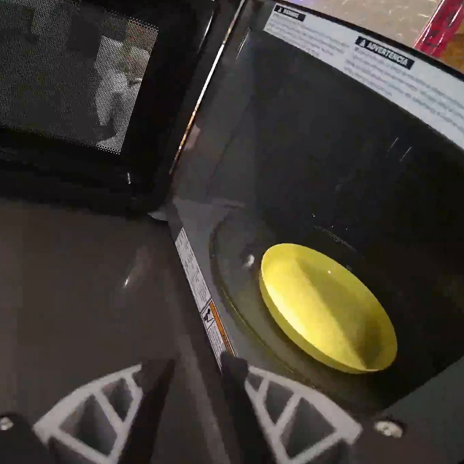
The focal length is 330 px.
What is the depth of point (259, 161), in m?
0.455
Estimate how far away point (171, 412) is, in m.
0.285
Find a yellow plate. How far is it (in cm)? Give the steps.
Location: (318, 302)
Edge pixels: (263, 255), (389, 365)
Size in the image = √((389 - 263)² + (365 - 255)²) = 167 px
True size ≈ 18.0 cm
Depth = focal length · true size / size in the image = 330 · 18.0 / 167 = 35.6 cm
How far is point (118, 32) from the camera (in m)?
0.305
